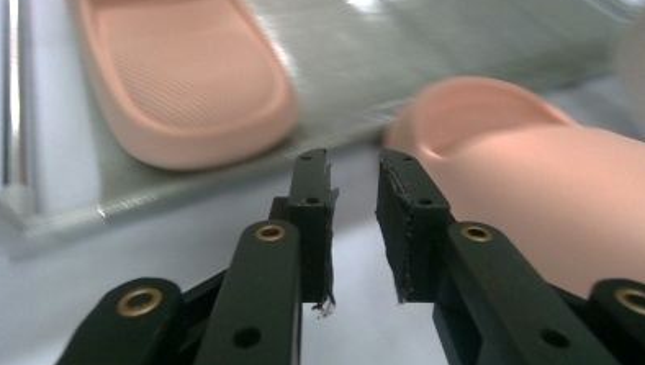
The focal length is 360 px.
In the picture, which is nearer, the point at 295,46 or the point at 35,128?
the point at 35,128

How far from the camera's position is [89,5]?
0.18m

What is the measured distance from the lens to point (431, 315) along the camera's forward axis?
0.14 m

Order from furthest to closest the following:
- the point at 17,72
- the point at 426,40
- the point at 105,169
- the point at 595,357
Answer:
the point at 426,40 → the point at 17,72 → the point at 105,169 → the point at 595,357

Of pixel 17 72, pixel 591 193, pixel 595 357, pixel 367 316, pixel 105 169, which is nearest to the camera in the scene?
pixel 595 357

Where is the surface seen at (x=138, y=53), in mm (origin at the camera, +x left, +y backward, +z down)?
(86, -167, -60)

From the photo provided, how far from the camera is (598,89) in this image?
0.25m

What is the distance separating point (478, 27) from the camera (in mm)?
276

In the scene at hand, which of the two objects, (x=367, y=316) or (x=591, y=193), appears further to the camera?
(x=367, y=316)

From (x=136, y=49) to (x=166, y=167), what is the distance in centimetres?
6.3

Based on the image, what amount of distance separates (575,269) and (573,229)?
0.038ft

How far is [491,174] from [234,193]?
110mm

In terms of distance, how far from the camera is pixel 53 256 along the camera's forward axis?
0.466 feet

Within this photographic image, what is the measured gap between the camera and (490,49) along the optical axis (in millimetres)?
260

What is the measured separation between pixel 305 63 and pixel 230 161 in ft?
0.33

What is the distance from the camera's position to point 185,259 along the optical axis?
147 millimetres

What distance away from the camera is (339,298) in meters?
0.14

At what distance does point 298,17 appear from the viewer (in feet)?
0.84

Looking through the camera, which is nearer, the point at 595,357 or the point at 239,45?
the point at 595,357

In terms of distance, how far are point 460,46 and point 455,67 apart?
0.03 metres

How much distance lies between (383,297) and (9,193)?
0.16m

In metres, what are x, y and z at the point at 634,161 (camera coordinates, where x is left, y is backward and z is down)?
(-0.097, -0.107, -0.007)

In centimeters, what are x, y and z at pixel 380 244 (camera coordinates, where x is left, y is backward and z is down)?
(-2.7, -16.1, 2.8)
